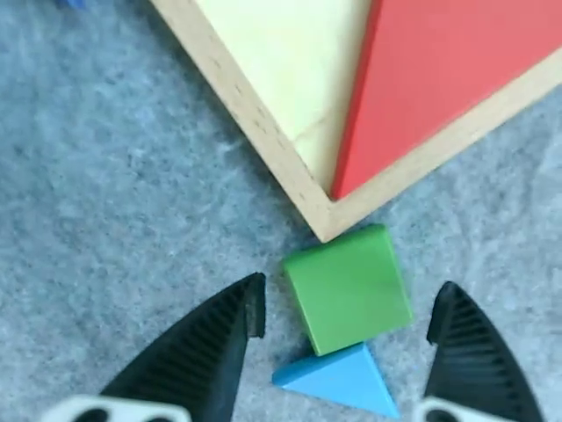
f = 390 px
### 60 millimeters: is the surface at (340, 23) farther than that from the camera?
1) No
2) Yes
2

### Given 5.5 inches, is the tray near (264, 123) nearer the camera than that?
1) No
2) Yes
2

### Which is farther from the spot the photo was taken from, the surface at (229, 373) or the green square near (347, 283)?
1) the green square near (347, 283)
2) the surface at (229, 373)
1

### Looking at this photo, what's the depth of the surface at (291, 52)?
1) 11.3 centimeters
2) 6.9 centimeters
1

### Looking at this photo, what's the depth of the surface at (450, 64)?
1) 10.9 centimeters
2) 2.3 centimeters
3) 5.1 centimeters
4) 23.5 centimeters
1

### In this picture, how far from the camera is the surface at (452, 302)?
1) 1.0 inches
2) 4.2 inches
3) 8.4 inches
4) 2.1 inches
2

